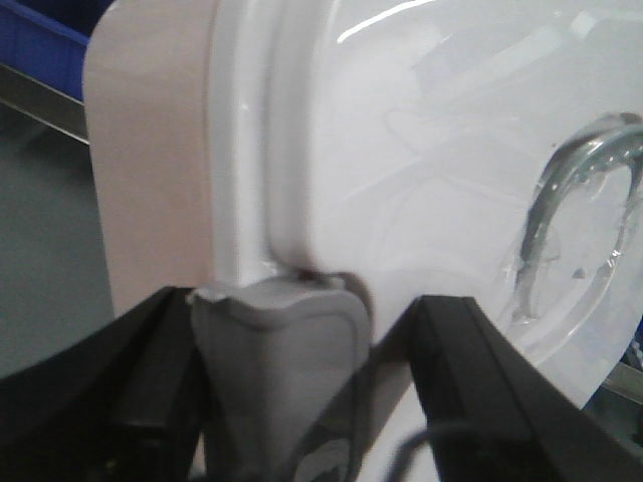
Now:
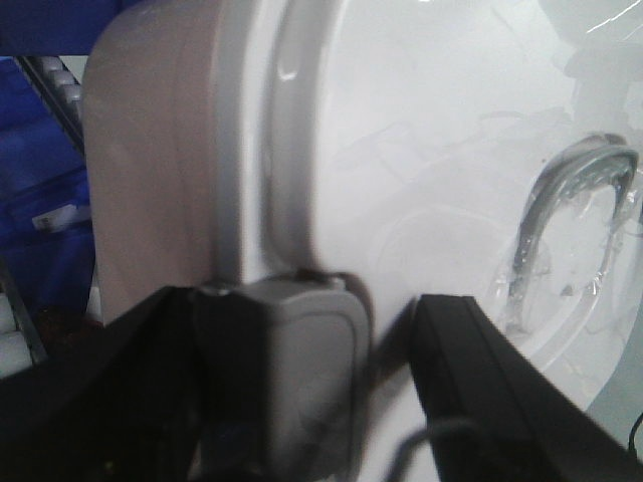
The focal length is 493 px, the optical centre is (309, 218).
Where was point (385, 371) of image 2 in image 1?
[385, 370]
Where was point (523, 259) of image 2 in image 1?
[531, 246]
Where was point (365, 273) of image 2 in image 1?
[365, 272]
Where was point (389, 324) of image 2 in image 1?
[389, 324]
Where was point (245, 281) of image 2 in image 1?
[242, 284]
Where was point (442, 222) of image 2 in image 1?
[444, 218]
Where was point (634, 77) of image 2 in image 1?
out of view
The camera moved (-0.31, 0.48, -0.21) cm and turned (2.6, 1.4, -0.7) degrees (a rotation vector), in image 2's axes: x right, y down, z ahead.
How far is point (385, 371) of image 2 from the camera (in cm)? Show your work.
In image 1: (385, 370)
Lens distortion: small
With the camera's turn undone = (385, 370) rotated by (-2.6, -1.4, 0.7) degrees = (372, 395)
Disparity in y = 395 − 371 = 24 px
Pixels from centre = 395 − 218 = 177 px
Depth = (focal length × move down − pixels from centre × move ahead) / disparity = (493 × 0.48 − 177 × (-0.21)) / 24 = (236.64 − (-37.17)) / 24 = 273.81 / 24 = 11.4 cm
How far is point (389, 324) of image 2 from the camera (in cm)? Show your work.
In image 1: (389, 324)
Lens distortion: small
With the camera's turn undone = (389, 324) rotated by (-2.6, -1.4, 0.7) degrees = (376, 348)
Disparity in y = 348 − 324 = 24 px
Pixels from centre = 348 − 218 = 130 px
Depth = (focal length × move down − pixels from centre × move ahead) / disparity = (493 × 0.48 − 130 × (-0.21)) / 24 = (236.64 − (-27.3)) / 24 = 263.94 / 24 = 11.0 cm
